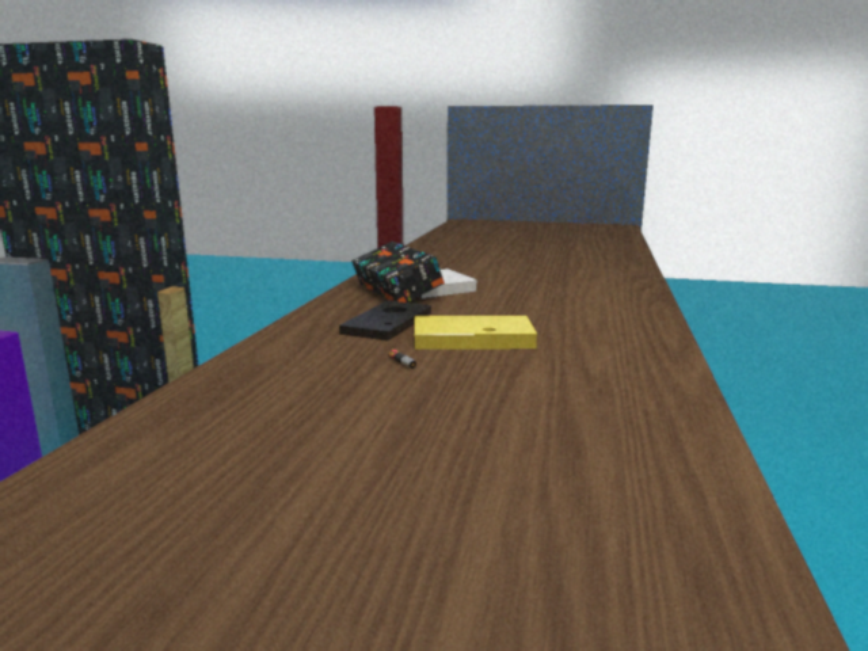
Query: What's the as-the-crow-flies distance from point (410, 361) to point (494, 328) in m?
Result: 0.135 metres
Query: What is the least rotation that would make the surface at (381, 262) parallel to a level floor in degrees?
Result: 20°
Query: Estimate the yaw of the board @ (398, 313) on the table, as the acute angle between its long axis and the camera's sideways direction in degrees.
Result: 67°
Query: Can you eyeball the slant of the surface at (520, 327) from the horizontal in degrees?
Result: 1°
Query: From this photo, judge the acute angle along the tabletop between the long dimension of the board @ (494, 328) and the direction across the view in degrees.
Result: 1°
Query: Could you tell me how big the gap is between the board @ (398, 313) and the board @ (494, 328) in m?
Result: 0.012 metres
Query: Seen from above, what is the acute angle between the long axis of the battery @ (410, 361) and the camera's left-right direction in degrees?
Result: 55°
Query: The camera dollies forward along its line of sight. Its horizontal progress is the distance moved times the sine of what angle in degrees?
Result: 73°
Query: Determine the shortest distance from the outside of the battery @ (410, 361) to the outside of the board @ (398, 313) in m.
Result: 0.061 metres
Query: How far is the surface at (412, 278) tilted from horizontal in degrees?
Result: 89°
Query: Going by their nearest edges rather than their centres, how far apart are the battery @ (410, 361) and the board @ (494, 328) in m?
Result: 0.035 metres
